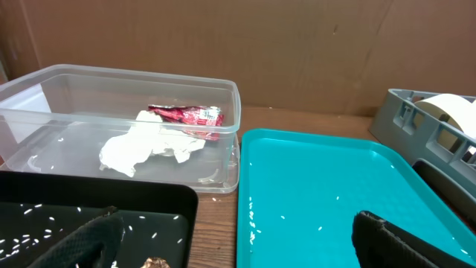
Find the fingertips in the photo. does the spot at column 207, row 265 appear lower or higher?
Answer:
lower
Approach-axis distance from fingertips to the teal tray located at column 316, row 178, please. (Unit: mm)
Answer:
approx. 249 mm
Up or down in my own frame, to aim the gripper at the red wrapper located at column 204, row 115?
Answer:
down
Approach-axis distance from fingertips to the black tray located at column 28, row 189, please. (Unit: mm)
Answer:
approx. 149 mm
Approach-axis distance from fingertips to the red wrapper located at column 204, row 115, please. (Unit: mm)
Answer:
approx. 354 mm
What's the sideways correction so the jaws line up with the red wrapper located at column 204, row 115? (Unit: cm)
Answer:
6.5 cm to the left
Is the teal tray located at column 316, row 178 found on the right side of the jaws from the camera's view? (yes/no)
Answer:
yes
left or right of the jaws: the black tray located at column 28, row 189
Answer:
left
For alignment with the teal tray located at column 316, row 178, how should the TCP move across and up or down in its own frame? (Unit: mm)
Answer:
126 mm to the right / 163 mm down
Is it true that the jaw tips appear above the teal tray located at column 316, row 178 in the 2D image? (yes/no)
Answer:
no
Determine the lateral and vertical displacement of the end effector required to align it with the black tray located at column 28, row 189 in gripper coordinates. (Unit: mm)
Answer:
243 mm to the left / 107 mm down
